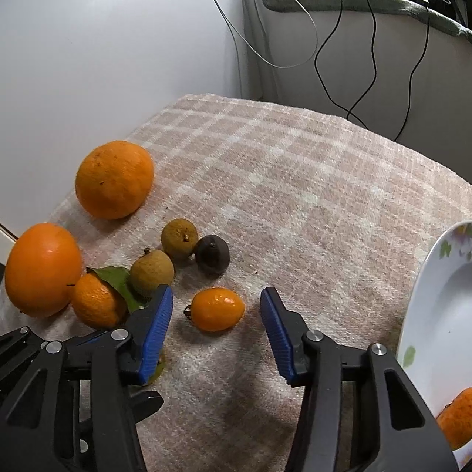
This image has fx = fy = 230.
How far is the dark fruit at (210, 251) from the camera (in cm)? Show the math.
Real size ≈ 2.6 cm
Opposite edges: (206, 235), (218, 276)
Size in pixels = sqrt((218 - 206)^2 + (276 - 235)^2) = 43 px
Depth = focal length * real size / size in pixels = 230 * 2.6 / 43 = 13.9 cm
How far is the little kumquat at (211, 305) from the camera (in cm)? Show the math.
Real size ≈ 2.7 cm
Opposite edges: (196, 293), (235, 326)
Size in pixels = sqrt((235 - 196)^2 + (326 - 293)^2) = 51 px
Depth = focal length * real size / size in pixels = 230 * 2.7 / 51 = 12.2 cm
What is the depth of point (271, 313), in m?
0.094
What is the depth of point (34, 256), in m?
0.119
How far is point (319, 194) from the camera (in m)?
0.156
